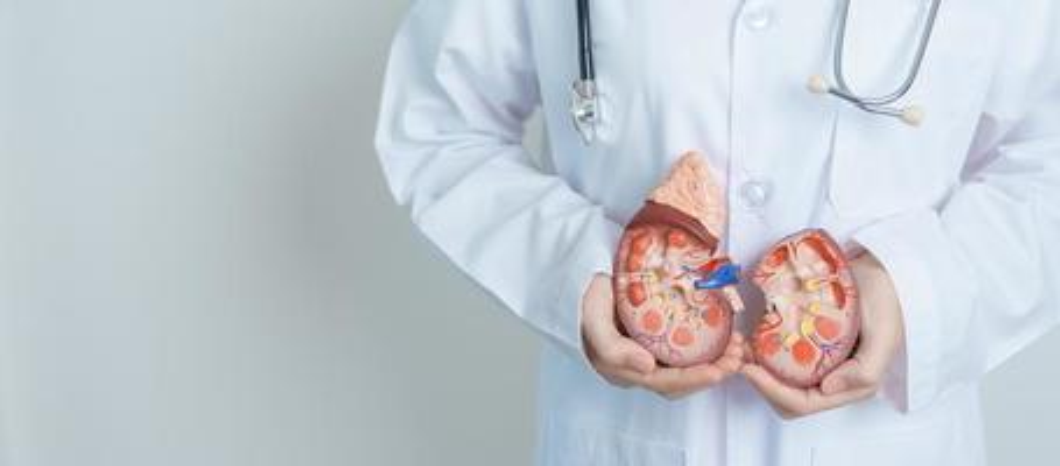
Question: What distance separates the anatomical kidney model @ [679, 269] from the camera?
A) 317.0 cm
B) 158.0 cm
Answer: B) 158.0 cm

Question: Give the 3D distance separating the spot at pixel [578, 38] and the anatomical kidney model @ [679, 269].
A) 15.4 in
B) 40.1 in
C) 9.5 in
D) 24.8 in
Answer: C) 9.5 in

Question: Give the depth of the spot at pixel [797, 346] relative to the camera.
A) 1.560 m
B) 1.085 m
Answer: A) 1.560 m

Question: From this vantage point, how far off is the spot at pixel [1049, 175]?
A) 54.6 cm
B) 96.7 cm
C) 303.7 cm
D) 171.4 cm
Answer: D) 171.4 cm

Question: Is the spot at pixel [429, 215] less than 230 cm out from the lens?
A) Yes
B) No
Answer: A) Yes

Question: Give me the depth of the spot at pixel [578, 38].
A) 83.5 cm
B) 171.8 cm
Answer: B) 171.8 cm

